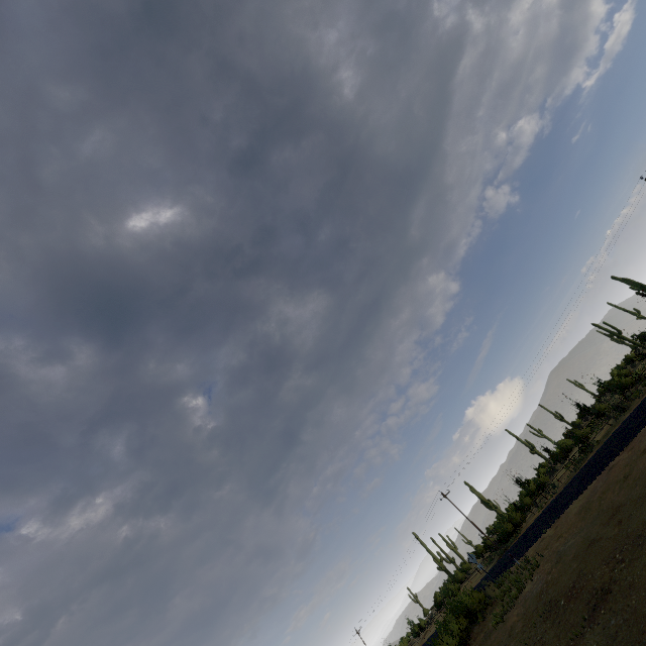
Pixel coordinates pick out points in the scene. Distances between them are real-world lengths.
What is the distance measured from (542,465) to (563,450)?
23306 millimetres

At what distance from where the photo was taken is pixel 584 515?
55.2ft

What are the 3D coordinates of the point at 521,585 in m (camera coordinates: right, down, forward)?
(10.72, 14.21, 17.45)

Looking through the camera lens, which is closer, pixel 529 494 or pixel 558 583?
pixel 558 583

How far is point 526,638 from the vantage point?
1298 cm

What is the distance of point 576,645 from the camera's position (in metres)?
9.28

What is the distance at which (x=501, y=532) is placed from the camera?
35.8m

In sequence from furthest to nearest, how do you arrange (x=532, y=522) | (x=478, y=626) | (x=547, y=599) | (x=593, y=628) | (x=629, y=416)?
(x=532, y=522) > (x=629, y=416) > (x=478, y=626) > (x=547, y=599) > (x=593, y=628)

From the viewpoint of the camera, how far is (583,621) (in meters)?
9.97

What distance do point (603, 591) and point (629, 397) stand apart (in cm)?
2408

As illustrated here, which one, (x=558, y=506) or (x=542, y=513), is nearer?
(x=558, y=506)

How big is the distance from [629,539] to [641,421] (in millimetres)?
12136

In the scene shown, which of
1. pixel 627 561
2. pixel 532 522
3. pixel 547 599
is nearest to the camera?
pixel 627 561

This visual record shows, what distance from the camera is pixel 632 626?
7.68 m

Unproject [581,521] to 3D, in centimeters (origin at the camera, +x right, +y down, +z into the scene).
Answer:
(1331, 1020, 1661)

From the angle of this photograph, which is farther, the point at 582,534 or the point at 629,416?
the point at 629,416

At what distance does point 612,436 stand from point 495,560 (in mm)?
22902

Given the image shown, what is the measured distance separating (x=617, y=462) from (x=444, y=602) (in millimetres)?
59742

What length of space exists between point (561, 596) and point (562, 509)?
11856 millimetres

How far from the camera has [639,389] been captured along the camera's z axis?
93.5 feet

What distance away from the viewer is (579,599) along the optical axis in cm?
1109

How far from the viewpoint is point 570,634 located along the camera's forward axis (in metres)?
10.1

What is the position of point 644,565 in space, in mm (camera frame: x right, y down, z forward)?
(8896, 6717, 8938)
